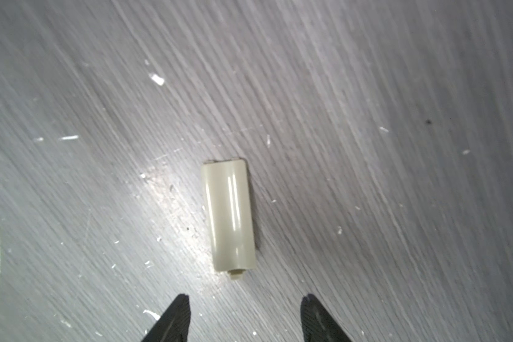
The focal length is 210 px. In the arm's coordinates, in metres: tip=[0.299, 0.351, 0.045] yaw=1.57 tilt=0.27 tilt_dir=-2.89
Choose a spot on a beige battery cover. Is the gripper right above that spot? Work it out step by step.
Beige battery cover: pixel (229, 216)
Where the gripper would land: (247, 266)
Error right in the image ≈ -0.010 m
Error up in the image ≈ 0.030 m
Image right, in the arm's axes = (cos(yaw), sin(yaw)) = (cos(1.57), sin(1.57)) = (0.001, 1.000)
Image up, in the arm's axes = (-sin(yaw), cos(yaw)) = (-1.000, 0.001)
Move = error right × image right + error up × image up = -0.010 × (0.001, 1.000) + 0.030 × (-1.000, 0.001) = (-0.030, -0.010) m
Goal = tip + move = (0.299, 0.351) + (-0.030, -0.010) = (0.269, 0.341) m
Length of the move = √((-0.030)² + (-0.010)²) = 0.032 m
Lined up (within 0.02 m)? 0.032 ≥ 0.02, so no
